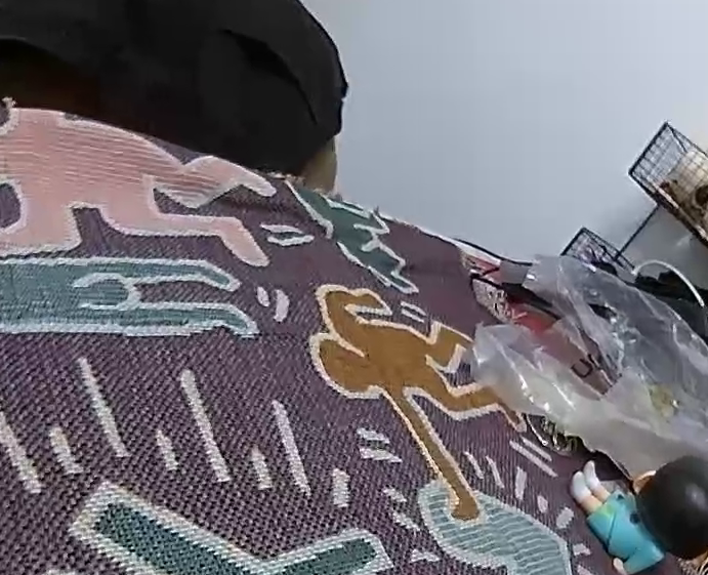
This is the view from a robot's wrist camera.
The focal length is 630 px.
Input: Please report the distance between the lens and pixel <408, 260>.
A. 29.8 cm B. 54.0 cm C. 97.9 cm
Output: B
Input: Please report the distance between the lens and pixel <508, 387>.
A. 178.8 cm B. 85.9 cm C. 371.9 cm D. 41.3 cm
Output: D
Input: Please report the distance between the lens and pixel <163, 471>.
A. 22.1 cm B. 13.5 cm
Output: A
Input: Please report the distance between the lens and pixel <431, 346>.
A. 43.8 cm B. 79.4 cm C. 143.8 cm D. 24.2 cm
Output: A
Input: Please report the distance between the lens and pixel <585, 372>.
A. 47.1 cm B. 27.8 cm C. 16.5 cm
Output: A
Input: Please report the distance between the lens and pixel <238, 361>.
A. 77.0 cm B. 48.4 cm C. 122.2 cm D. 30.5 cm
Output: D
